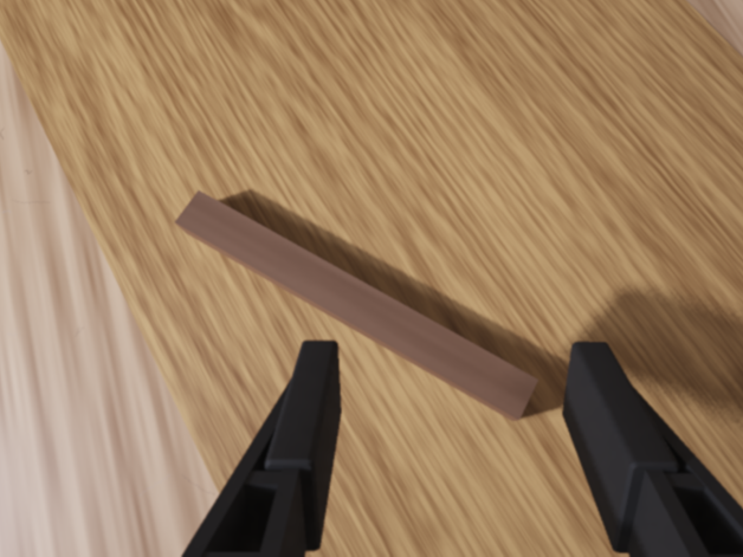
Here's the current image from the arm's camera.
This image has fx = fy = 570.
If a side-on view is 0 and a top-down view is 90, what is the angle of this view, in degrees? About 75°
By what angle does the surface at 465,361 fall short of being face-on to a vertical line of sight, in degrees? About 0°
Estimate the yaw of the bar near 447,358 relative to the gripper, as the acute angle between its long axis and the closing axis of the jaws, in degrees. About 29°
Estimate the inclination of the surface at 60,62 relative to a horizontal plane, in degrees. About 0°
